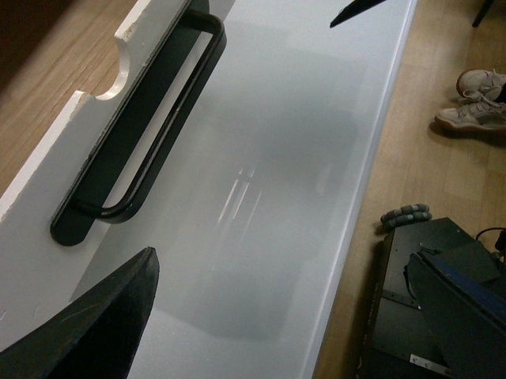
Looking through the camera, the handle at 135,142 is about 21 centimetres away.
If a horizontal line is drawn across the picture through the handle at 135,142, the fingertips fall below it.
